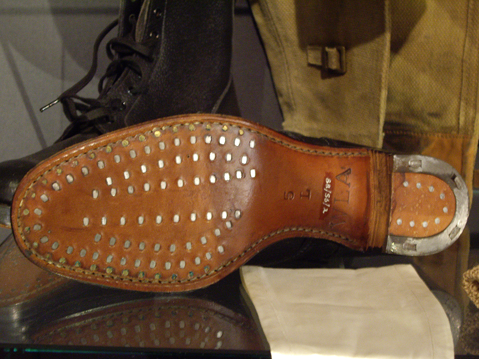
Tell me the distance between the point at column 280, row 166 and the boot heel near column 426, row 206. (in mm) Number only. 95
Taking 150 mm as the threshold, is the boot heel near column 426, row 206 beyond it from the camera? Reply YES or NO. YES
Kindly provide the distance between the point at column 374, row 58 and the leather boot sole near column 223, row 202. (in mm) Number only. 165
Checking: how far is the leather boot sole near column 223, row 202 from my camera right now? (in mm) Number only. 357
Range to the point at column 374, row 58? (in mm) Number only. 433
